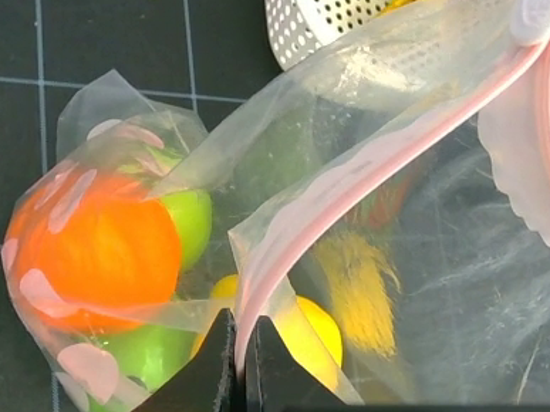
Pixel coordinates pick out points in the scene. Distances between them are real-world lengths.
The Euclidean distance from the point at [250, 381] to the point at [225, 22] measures 0.385 metres.
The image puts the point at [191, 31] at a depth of 0.424 metres.
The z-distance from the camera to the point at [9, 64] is 0.357 metres.
